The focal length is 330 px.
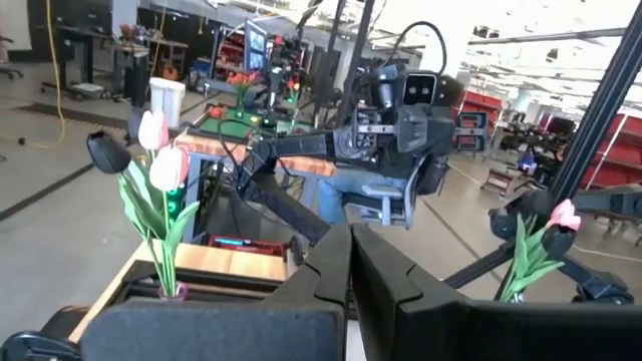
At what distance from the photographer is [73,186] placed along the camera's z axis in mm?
2524

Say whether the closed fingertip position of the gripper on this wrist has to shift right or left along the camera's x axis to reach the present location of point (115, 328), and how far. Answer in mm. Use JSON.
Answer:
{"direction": "left", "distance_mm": 33}

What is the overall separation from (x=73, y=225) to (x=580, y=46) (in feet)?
17.992

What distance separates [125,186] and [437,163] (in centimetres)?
199.7

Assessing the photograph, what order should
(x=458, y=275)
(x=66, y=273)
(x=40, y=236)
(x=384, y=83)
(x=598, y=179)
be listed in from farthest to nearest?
(x=598, y=179)
(x=40, y=236)
(x=66, y=273)
(x=458, y=275)
(x=384, y=83)

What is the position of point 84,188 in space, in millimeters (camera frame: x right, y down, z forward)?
(-1876, 38, 2533)

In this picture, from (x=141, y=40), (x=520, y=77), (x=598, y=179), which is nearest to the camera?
(x=598, y=179)

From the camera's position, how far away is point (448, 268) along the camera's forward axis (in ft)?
8.714

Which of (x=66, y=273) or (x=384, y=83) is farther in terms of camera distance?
(x=66, y=273)

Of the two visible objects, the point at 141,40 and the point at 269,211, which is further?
the point at 141,40

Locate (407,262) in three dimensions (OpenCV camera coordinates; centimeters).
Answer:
(2.0, 1.8, 7.5)

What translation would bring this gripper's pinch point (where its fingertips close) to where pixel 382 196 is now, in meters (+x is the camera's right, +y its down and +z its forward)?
(0.364, 0.061, 1.937)

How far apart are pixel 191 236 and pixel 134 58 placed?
118.64 inches

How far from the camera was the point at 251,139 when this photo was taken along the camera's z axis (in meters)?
1.629

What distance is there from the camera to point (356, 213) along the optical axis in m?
2.237

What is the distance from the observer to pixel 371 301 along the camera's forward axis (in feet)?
0.253

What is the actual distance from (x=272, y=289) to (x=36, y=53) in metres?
5.926

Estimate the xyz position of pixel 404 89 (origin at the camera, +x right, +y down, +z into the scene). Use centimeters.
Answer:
(11.3, -13.0, 45.0)

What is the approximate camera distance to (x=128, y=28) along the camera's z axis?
4.848 meters

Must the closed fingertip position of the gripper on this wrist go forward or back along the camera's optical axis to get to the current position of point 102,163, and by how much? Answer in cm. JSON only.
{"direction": "forward", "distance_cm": 21.6}

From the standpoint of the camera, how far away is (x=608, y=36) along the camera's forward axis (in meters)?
3.797

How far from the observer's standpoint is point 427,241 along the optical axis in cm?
303.9

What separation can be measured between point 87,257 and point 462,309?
2.303 meters

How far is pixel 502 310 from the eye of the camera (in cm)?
3.5

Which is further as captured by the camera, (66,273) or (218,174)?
(218,174)

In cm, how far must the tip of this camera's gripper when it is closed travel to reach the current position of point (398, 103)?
39.2

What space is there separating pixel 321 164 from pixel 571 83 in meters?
4.159
